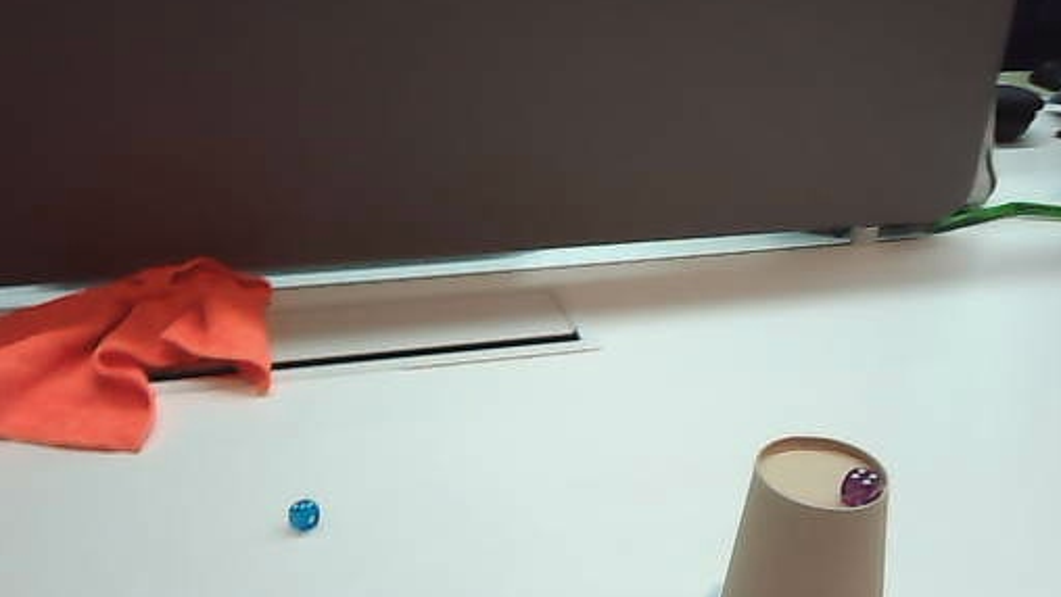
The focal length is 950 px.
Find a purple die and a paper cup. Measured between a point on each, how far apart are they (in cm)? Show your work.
Purple die: pixel (859, 485), depth ≈ 36.8 cm
Paper cup: pixel (800, 579), depth ≈ 37.2 cm
Offset in the image plane ≈ 4.3 cm
Depth offset = 37.2 - 36.8 = 0.4 cm
Straight-line distance = sqrt(offset in the image plane^2 + depth offset^2) = sqrt(4.3^2 + 0.4^2) = 4.3 cm
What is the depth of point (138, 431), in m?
0.550
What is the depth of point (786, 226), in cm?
84.6
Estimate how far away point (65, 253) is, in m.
0.677
